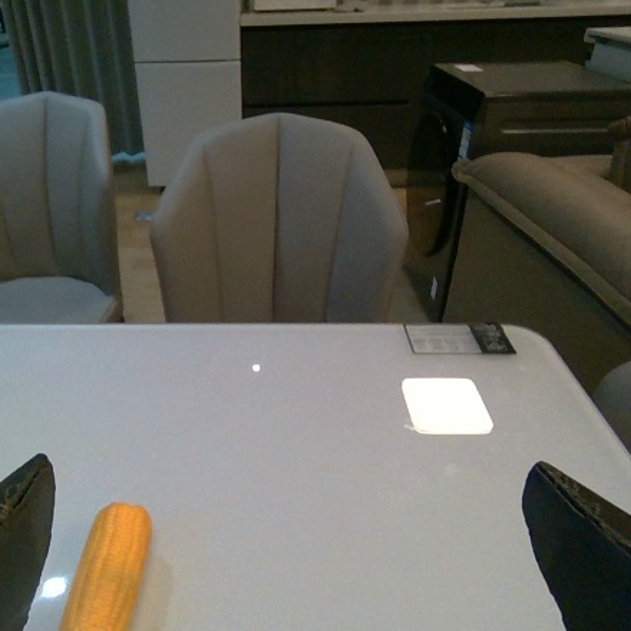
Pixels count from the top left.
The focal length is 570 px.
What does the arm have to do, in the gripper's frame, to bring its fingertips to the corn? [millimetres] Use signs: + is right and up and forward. -108, -282, +184
